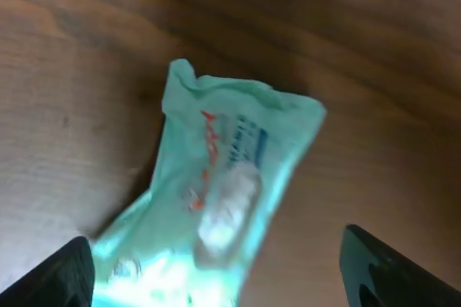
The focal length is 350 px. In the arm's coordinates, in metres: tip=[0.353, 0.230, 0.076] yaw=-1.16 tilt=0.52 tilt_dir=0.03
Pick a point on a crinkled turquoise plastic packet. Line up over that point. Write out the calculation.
Crinkled turquoise plastic packet: pixel (176, 250)
Where the gripper would land: (184, 229)
Error right in the image ≈ -0.002 m
Error up in the image ≈ -0.008 m
Image right, in the arm's axes = (cos(yaw), sin(yaw)) = (cos(-1.16), sin(-1.16)) = (0.399, -0.917)
Image up, in the arm's axes = (-sin(yaw), cos(yaw)) = (0.917, 0.399)
Move = error right × image right + error up × image up = -0.002 × (0.399, -0.917) + (-0.008) × (0.917, 0.399) = (-0.008, -0.001) m
Target = tip + move = (0.353, 0.230) + (-0.008, -0.001) = (0.345, 0.229) m
Length of the move = √((-0.008)² + (-0.001)²) = 0.008 m
Lined up to begin with (within 0.02 m)? 0.008 < 0.02, so yes
